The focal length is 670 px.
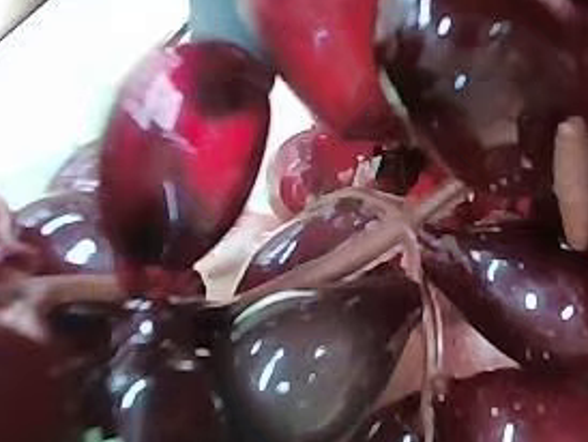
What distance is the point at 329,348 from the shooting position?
0.08 meters

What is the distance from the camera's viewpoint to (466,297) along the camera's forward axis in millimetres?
89

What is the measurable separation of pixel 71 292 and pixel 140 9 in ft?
0.65

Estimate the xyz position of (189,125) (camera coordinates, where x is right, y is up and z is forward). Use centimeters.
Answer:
(-1.3, 1.2, 8.9)

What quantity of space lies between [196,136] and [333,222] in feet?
0.08

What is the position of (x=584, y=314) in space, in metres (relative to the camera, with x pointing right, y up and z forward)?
(0.037, -0.012, 0.082)

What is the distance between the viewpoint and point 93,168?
0.336 ft

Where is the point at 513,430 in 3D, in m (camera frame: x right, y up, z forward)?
(0.025, -0.024, 0.076)

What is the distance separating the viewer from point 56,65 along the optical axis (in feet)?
0.81

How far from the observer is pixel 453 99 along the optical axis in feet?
0.26

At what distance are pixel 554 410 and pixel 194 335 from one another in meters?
0.04

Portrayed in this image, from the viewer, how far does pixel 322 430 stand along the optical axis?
0.08 m

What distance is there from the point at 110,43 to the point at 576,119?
0.656 feet

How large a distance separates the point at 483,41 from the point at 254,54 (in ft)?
0.12

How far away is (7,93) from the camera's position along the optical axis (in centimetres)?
24.3

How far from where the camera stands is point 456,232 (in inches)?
3.63

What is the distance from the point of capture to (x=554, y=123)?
8.0 centimetres
